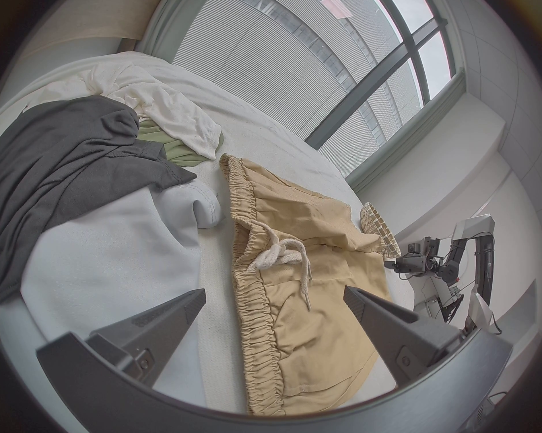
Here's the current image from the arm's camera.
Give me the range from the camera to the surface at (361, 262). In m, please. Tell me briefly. The camera is separated from the surface at (361, 262) by 0.324 meters.
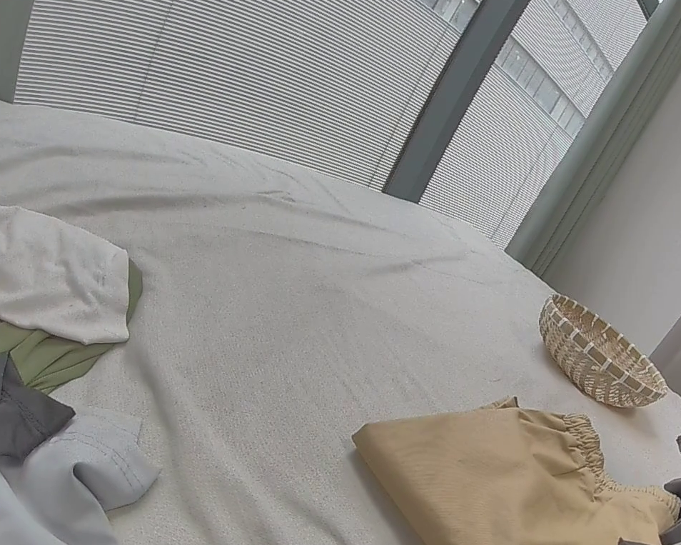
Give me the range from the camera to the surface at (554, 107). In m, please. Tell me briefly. The camera is separated from the surface at (554, 107) by 1.535 meters.
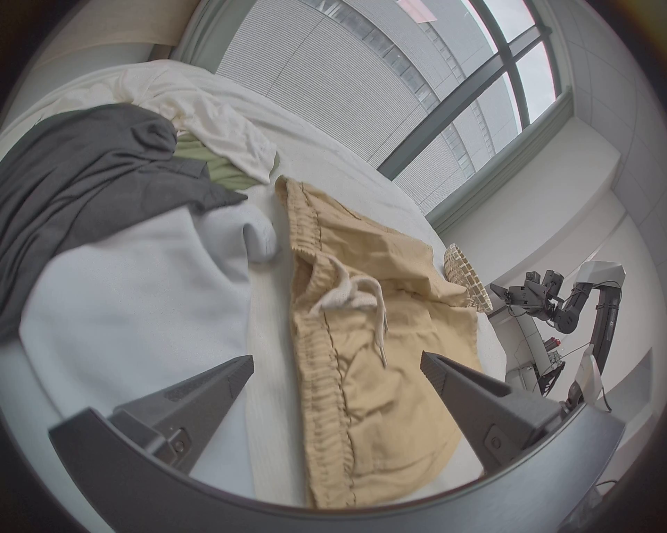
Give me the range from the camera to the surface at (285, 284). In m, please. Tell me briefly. The camera is separated from the surface at (285, 284) by 0.154 meters.
